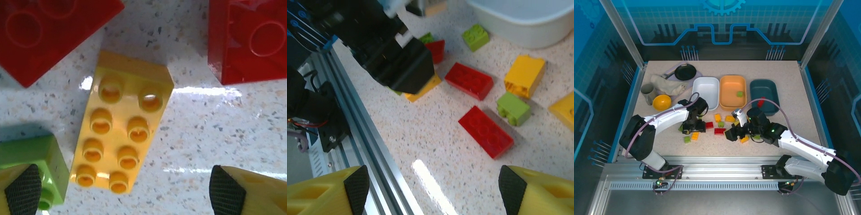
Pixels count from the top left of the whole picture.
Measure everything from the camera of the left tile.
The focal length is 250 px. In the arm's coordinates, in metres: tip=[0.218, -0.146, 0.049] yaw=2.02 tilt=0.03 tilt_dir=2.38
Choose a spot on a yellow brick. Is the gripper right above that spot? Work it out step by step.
Yellow brick: at (120, 125)
Going straight down, the gripper lands at: (123, 142)
Offset right in the image ≈ -0.002 m
Offset up in the image ≈ 0.010 m
Image right, in the arm's axes = (cos(yaw), sin(yaw)) = (cos(2.02), sin(2.02)) = (-0.434, 0.901)
Image up, in the arm's axes = (-sin(yaw), cos(yaw)) = (-0.901, -0.434)
Move = offset right × image right + offset up × image up = -0.002 × (-0.434, 0.901) + 0.010 × (-0.901, -0.434) = (-0.008, -0.006) m
Goal = tip + move = (0.218, -0.146) + (-0.008, -0.006) = (0.210, -0.152) m
Length of the move = √((-0.008)² + (-0.006)²) = 0.010 m
Lined up (within 0.02 m)? 0.010 < 0.02, so yes
